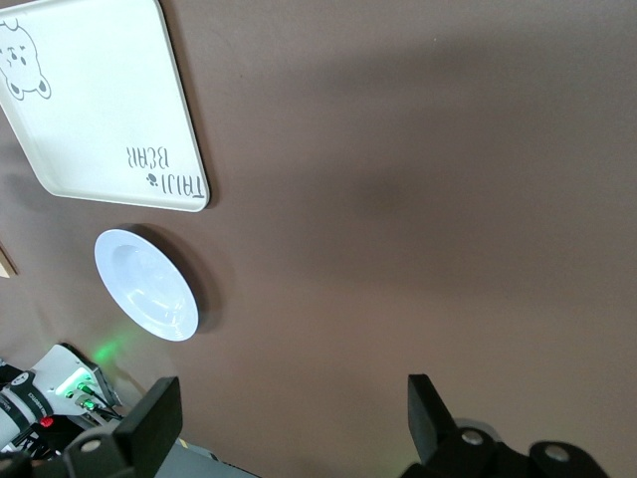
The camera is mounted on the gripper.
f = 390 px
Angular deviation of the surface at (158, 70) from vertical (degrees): 89
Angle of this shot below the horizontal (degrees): 50
